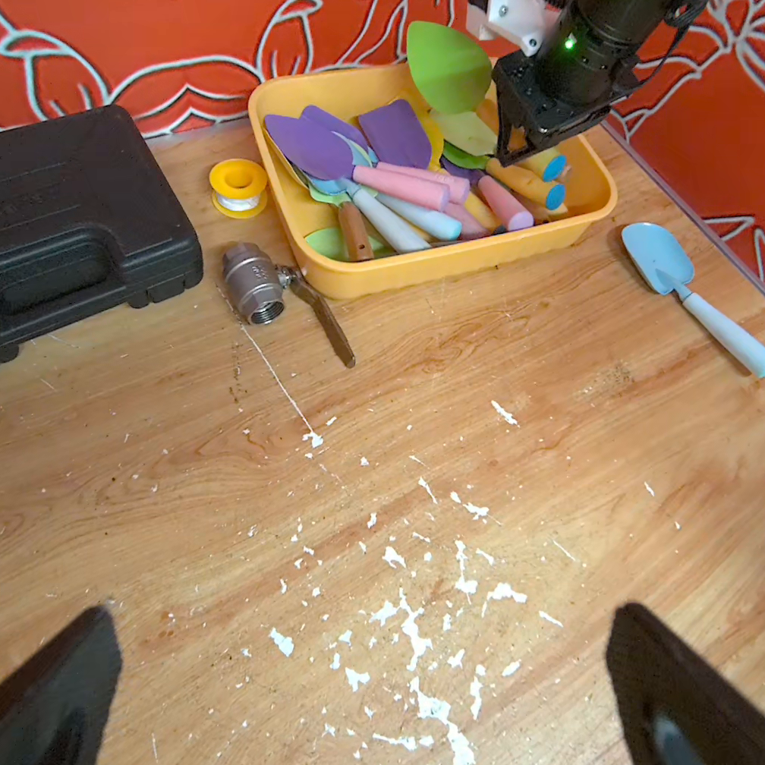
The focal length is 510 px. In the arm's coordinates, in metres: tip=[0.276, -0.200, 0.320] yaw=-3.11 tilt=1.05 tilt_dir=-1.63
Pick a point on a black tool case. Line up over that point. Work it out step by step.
Black tool case: pixel (25, 228)
Where the gripper would land: (292, 679)
Offset right in the picture ≈ -0.237 m
Offset up in the picture ≈ 0.287 m
Picture right, in the arm's axes = (cos(yaw), sin(yaw)) = (cos(-3.11), sin(-3.11)) = (-1.000, -0.032)
Picture up, in the arm's axes = (-sin(yaw), cos(yaw)) = (0.032, -1.000)
Move = offset right × picture right + offset up × picture up = -0.237 × (-1.000, -0.032) + 0.287 × (0.032, -1.000) = (0.246, -0.279) m
New position = tip + move = (0.276, -0.200) + (0.246, -0.279) = (0.522, -0.479) m
Distance to move = √(0.246² + (-0.279)²) = 0.372 m
Lined up before the move (within 0.02 m)? 0.372 ≥ 0.02, so no
